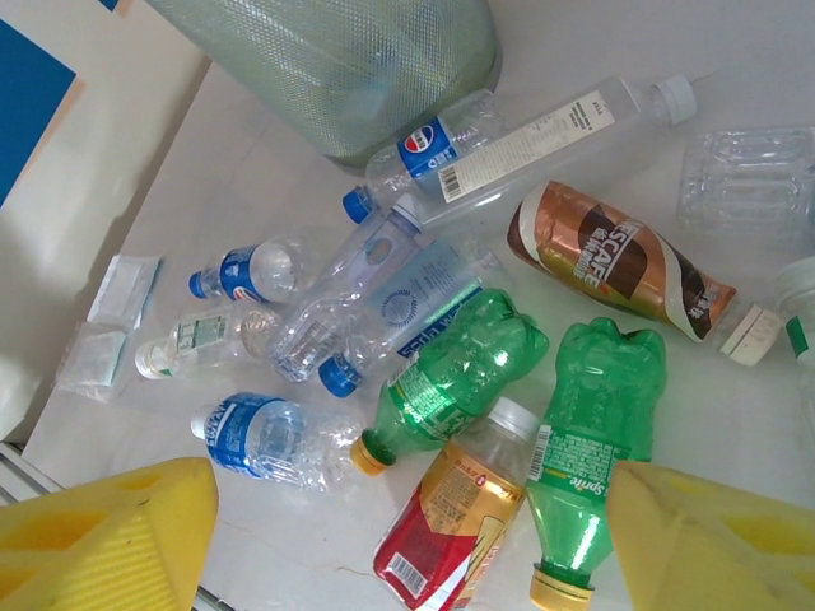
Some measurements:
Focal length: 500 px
Q1. If you had to nudge the white cap seen at (x=675, y=99) out of the gripper's reach, which direction, left or right, in the camera frame would you nudge it?
A) left B) right
A1. B

Q2. Taking the top-left corner as the origin, which would have the maximum y pixel coordinate, the brown coffee bottle seen at (x=624, y=262) or the white cap seen at (x=675, y=99)?
A) the white cap B) the brown coffee bottle
A2. B

